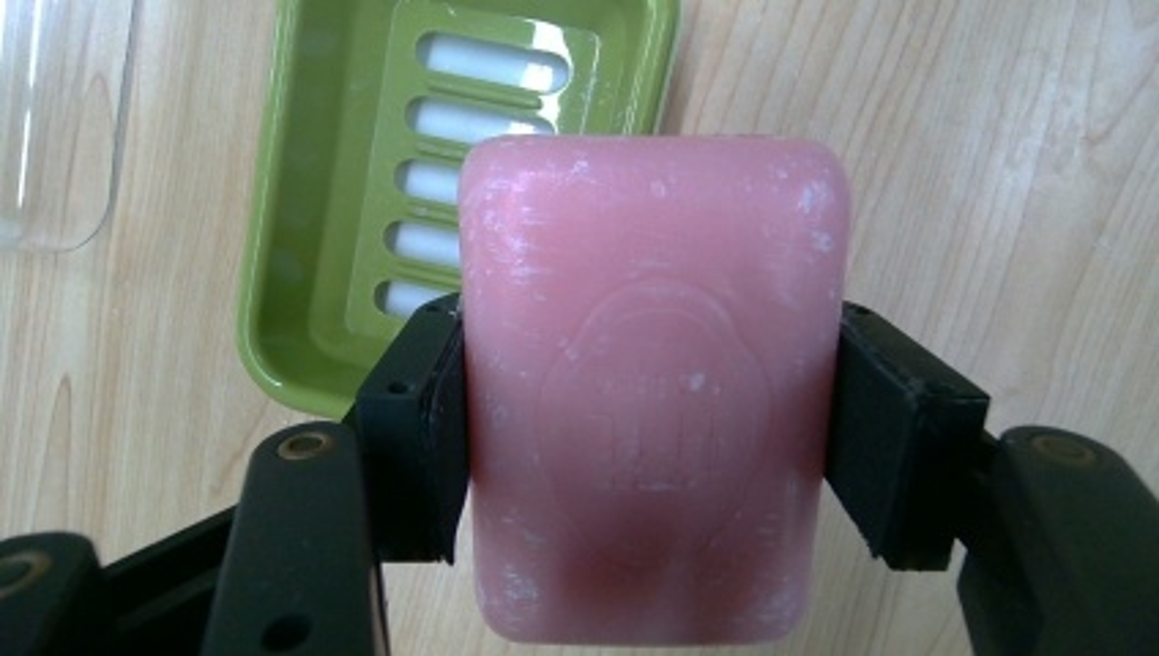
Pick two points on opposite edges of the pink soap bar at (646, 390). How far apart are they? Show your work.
Real span ≈ 4.4 cm
Edge pixels: (471, 390), (829, 390)
Apparent span = 829 - 471 = 358 px
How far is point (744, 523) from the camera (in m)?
0.075
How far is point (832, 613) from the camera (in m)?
0.182
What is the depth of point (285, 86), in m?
0.141
